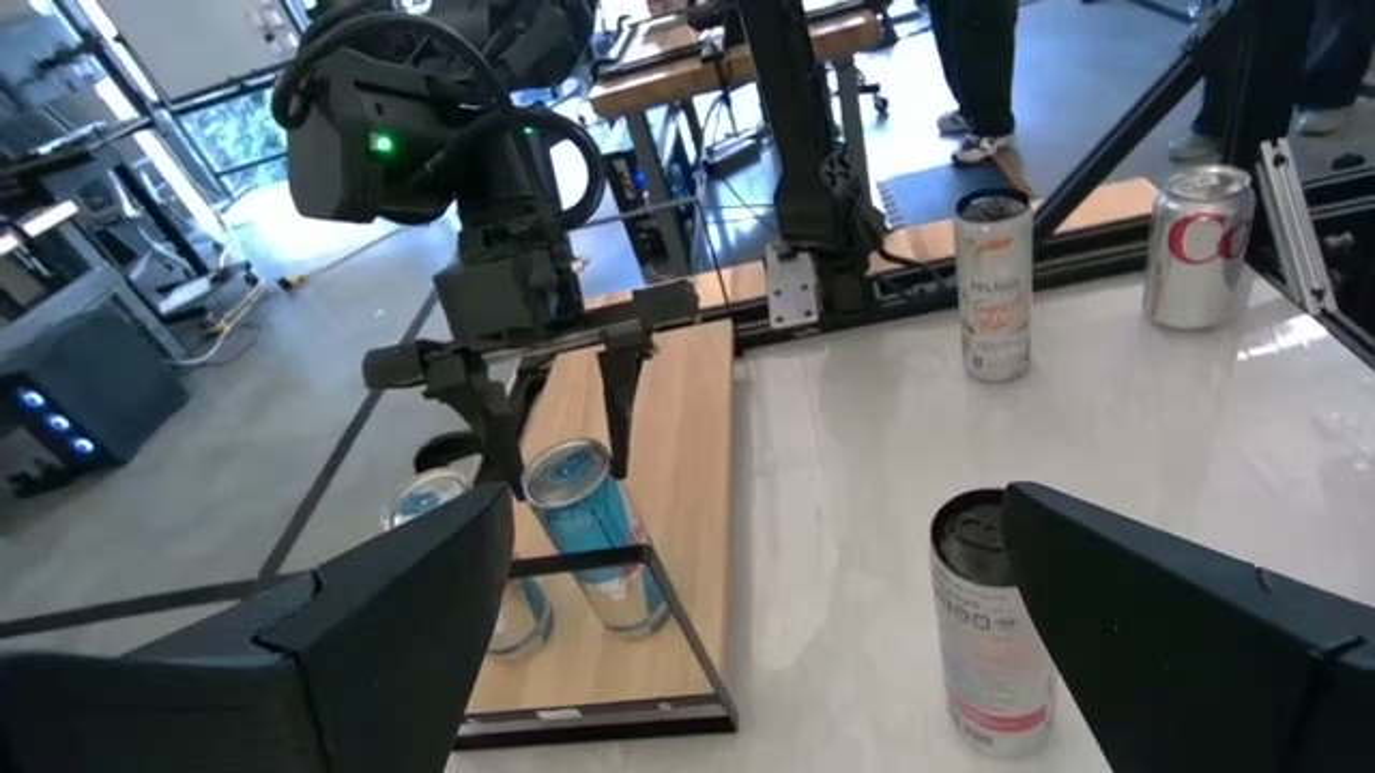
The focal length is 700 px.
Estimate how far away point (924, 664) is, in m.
0.43
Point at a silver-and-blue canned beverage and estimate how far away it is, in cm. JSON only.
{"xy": [574, 494], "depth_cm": 37.1}
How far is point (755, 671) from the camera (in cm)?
45.9
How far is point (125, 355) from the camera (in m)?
2.87
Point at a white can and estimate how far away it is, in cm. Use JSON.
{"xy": [991, 211], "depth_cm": 53.3}
